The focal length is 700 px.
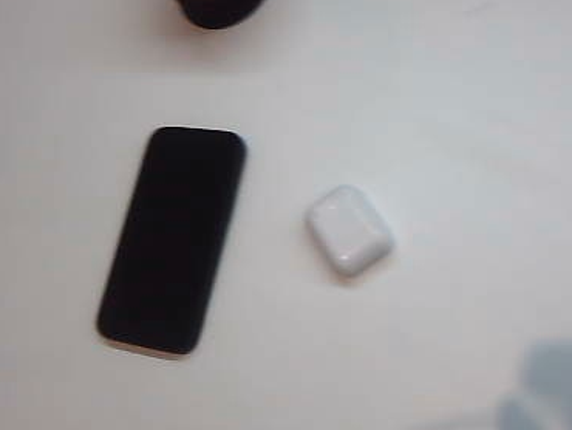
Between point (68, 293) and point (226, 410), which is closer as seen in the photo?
point (226, 410)

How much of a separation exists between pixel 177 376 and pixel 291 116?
0.655ft

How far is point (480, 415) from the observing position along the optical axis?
395 mm

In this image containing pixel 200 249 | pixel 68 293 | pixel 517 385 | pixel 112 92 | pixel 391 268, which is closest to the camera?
pixel 517 385

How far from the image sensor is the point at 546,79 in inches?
17.73

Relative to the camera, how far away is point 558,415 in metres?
0.380

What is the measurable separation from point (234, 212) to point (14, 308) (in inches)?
7.44

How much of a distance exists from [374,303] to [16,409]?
272 millimetres

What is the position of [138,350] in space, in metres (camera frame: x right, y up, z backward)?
(-0.103, -0.094, -0.489)

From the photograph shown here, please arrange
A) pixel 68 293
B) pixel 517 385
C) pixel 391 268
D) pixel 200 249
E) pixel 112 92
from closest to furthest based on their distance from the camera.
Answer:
pixel 517 385 → pixel 391 268 → pixel 200 249 → pixel 68 293 → pixel 112 92

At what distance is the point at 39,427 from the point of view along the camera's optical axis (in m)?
0.495

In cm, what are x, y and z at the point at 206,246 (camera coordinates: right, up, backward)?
(-5.5, -2.2, -48.6)

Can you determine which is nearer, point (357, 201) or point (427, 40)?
point (357, 201)

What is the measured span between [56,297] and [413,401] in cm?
27.8

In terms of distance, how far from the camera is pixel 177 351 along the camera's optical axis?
0.470 metres

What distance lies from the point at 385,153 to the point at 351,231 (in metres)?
0.066

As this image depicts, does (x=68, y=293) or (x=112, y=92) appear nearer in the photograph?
(x=68, y=293)

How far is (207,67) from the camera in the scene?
1.819 feet

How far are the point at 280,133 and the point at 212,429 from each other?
0.209 meters

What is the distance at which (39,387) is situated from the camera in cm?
50.7

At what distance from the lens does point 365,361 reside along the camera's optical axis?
16.89 inches

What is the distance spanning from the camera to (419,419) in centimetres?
40.5

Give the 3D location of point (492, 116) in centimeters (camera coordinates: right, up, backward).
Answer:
(13.4, 6.3, -45.5)
